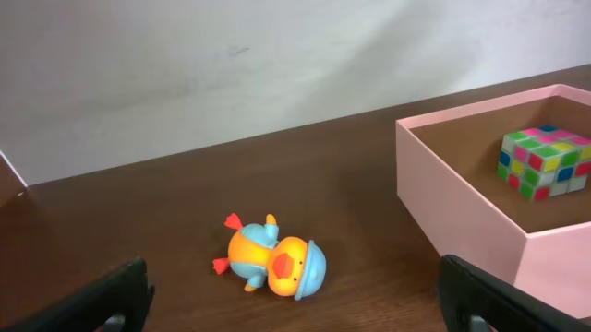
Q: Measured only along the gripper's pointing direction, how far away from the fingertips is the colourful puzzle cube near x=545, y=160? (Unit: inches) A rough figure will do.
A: 8 in
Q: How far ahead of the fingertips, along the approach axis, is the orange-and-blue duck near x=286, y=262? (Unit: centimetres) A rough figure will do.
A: 13 cm
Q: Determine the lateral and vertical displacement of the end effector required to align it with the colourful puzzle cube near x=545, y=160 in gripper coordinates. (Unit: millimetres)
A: right: 248 mm and down: 52 mm
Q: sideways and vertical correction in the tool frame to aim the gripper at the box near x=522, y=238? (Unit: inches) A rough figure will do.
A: right: 5 in and down: 2 in
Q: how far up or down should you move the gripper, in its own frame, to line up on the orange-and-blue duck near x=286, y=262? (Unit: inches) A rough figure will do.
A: down: 5 in
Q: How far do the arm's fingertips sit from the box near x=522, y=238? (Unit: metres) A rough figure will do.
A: 0.16 m
